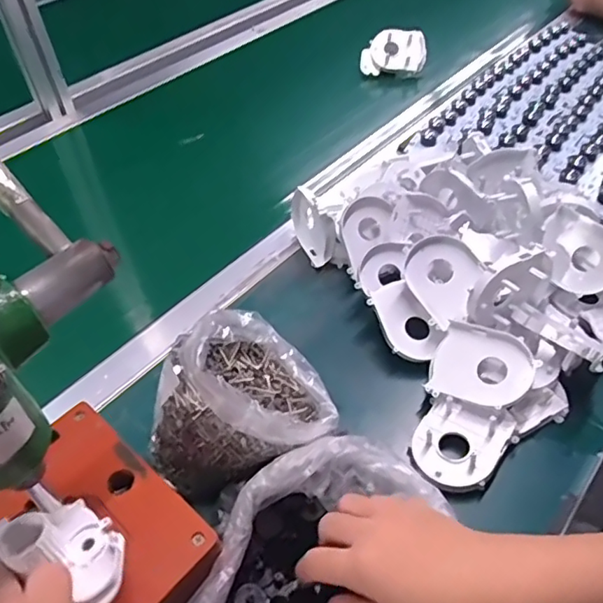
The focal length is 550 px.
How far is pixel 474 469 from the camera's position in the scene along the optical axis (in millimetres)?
417

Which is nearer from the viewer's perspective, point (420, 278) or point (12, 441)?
point (12, 441)

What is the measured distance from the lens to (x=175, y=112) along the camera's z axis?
104.3 cm

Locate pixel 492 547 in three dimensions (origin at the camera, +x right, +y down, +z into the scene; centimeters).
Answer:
(10.7, 13.8, 31.0)

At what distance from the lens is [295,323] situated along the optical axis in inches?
21.94

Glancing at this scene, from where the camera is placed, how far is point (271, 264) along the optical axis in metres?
0.591

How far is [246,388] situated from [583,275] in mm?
334

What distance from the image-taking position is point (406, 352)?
0.491m

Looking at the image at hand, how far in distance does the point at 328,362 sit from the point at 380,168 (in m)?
0.230

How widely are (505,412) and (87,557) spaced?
311 millimetres

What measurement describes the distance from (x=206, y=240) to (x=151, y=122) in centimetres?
25.2

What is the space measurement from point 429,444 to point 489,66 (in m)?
0.619

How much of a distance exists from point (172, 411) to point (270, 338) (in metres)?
0.092

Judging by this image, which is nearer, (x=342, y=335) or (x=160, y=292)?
(x=342, y=335)

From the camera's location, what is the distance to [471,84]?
0.788 meters

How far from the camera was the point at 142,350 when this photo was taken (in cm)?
53.7

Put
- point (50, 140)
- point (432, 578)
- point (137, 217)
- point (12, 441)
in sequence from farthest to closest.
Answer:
point (137, 217) > point (50, 140) > point (432, 578) > point (12, 441)

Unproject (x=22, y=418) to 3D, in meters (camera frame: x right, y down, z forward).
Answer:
(-0.126, 0.053, 0.249)

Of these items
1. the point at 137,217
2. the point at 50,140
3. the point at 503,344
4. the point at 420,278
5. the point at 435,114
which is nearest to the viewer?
the point at 503,344

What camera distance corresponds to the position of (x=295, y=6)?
3.437ft

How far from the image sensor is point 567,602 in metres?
0.291

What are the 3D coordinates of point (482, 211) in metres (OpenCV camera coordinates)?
(0.182, -0.091, 0.557)

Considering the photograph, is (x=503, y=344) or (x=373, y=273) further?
(x=373, y=273)
